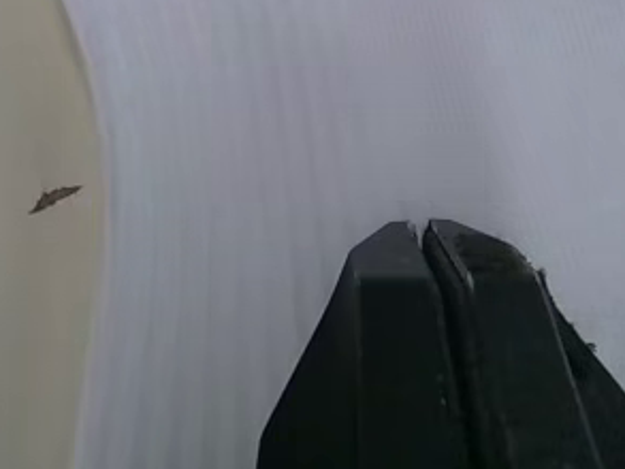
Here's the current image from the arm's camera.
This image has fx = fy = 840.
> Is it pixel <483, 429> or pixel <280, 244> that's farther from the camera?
pixel <280, 244>
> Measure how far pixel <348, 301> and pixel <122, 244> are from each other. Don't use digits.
four centimetres
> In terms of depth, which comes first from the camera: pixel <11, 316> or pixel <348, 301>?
pixel <348, 301>
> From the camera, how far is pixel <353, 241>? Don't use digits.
ten centimetres
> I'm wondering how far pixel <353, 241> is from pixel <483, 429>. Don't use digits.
four centimetres
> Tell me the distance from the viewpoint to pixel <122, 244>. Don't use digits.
ten centimetres
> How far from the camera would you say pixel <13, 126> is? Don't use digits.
eleven centimetres
